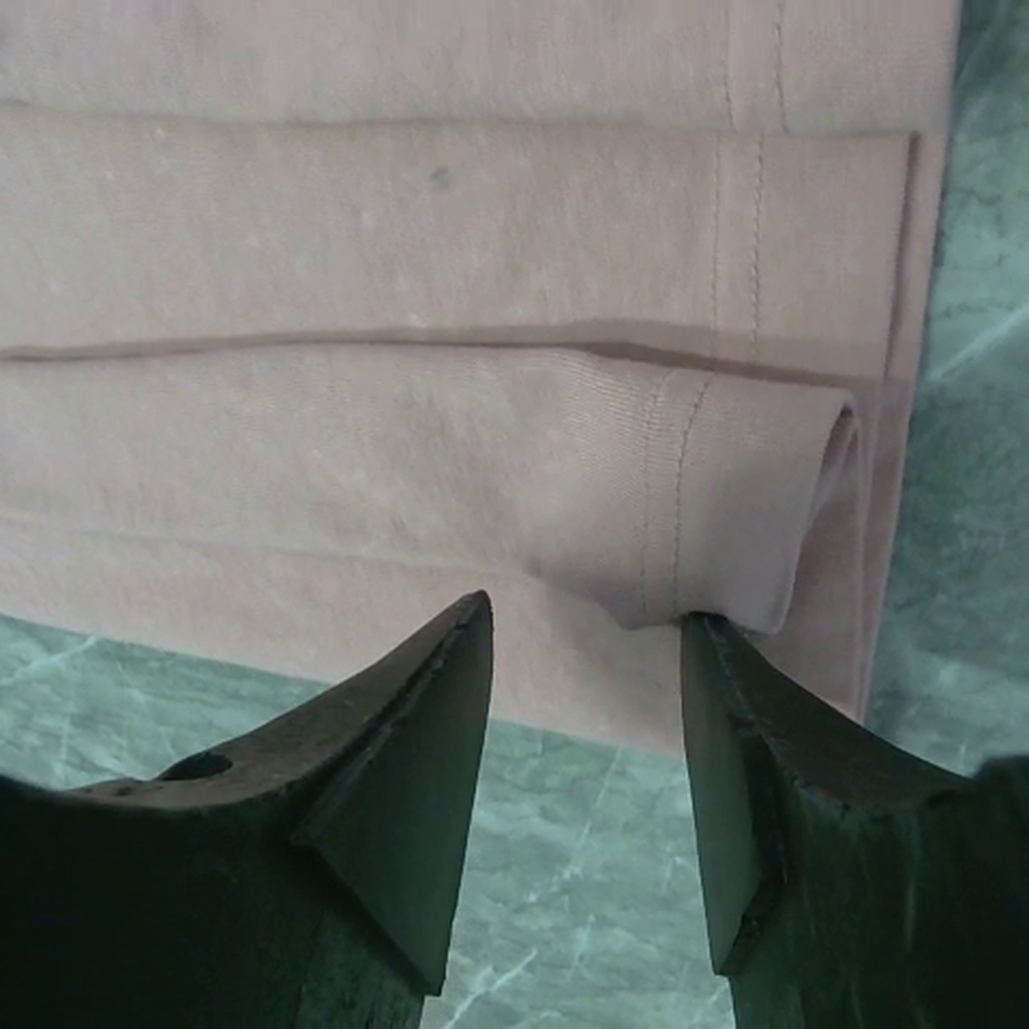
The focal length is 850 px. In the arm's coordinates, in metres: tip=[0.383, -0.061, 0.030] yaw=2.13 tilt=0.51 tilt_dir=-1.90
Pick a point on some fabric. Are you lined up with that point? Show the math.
Fabric: at (269, 386)
Going straight down, the gripper lands at: (586, 609)
Error right in the image ≈ -0.070 m
Error up in the image ≈ 0.032 m
Image right, in the arm's axes = (cos(yaw), sin(yaw)) = (cos(2.13), sin(2.13)) = (-0.531, 0.848)
Image up, in the arm's axes = (-sin(yaw), cos(yaw)) = (-0.848, -0.531)
Move = error right · image right + error up · image up = -0.070 · (-0.531, 0.848) + 0.032 · (-0.848, -0.531) = (0.010, -0.076) m
Target = tip + move = (0.383, -0.061) + (0.010, -0.076) = (0.393, -0.137) m
Distance to move = √(0.010² + (-0.076)²) = 0.077 m
Lined up (within 0.02 m)? 0.077 ≥ 0.02, so no
